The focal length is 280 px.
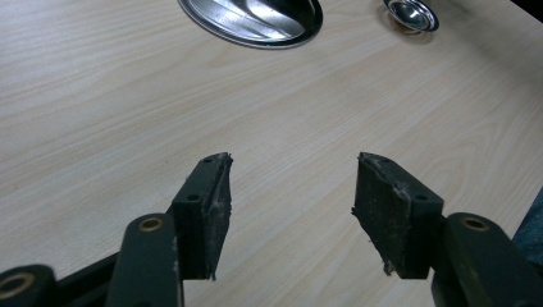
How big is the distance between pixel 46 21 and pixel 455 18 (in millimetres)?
466

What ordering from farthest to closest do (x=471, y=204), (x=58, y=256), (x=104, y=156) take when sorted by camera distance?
1. (x=471, y=204)
2. (x=104, y=156)
3. (x=58, y=256)

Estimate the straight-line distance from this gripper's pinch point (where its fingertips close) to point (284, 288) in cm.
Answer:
7.3

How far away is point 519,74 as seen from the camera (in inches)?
13.60

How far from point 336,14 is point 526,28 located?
35.5 cm

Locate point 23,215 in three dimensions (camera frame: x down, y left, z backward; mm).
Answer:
(30, 119, -133)

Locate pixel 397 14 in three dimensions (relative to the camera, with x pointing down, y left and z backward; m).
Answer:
(-0.164, -0.148, -0.325)

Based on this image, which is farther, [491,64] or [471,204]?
[491,64]

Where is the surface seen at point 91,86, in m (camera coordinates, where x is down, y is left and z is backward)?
(-0.044, 0.117, -0.178)

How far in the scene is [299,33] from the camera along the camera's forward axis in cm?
25.8

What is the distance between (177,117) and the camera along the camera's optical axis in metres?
0.184

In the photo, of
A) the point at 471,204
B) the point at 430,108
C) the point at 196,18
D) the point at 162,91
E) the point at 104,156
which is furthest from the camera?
the point at 430,108

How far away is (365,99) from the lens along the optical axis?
0.803 feet

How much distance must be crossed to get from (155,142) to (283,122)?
0.089 m

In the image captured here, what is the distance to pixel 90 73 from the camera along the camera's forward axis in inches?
7.23

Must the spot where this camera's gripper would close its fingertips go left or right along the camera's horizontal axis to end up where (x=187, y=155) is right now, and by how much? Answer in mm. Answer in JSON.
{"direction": "left", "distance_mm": 61}

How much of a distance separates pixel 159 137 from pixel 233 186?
5.6cm

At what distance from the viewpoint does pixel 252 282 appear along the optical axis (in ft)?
0.475

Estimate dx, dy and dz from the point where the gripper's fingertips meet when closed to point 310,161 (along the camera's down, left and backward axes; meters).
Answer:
(-0.002, -0.017, -0.081)

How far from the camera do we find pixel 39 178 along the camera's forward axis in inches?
5.62

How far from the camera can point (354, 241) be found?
0.564 feet

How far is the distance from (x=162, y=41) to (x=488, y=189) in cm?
28.9

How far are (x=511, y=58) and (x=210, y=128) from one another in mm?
415

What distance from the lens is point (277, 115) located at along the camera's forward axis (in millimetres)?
207

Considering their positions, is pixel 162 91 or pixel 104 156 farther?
pixel 162 91

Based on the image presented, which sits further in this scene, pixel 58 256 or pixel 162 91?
pixel 162 91

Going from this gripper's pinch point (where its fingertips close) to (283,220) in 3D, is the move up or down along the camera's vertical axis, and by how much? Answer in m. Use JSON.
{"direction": "down", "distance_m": 0.033}
